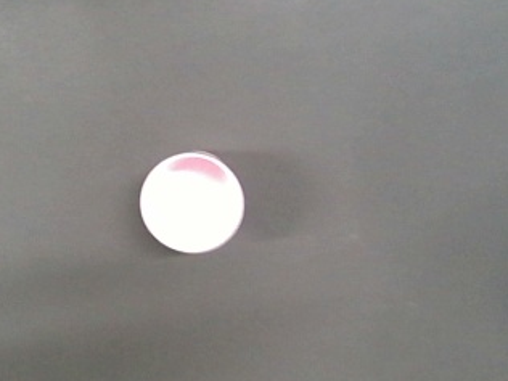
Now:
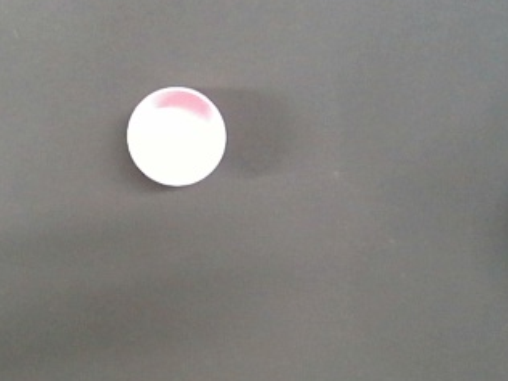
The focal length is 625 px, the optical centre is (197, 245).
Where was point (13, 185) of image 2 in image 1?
[26, 249]
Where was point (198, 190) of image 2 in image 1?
[215, 253]
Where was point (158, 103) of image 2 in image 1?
[173, 167]
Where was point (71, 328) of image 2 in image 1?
out of view
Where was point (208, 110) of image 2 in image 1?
[223, 174]
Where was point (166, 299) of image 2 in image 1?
[181, 364]
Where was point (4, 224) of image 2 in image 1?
[15, 288]
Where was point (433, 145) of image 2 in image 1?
[454, 206]
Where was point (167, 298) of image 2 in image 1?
[183, 362]
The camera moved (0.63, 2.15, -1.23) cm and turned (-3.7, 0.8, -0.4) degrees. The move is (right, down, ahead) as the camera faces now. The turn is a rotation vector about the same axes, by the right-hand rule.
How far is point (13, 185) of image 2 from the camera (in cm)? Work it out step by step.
Match in image 1: (26, 249)
Lens distortion: small
With the camera's turn undone = (26, 249) rotated by (3.7, -0.8, 0.4) degrees = (16, 207)
Parallax in y = 207 - 185 = 22 px
Pixels from centre = 207 - 245 = -38 px
Depth = (focal length * move down - pixels from centre * move ahead) / parallax = (625 * 2.15 - (-38) * (-1.23)) / 22 = (1343.75 - 46.74) / 22 = 1297.01 / 22 = 59.0 cm
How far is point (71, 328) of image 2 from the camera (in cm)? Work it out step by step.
Match in image 1: out of view, so can't triangulate
Depth ~ 63.3 cm
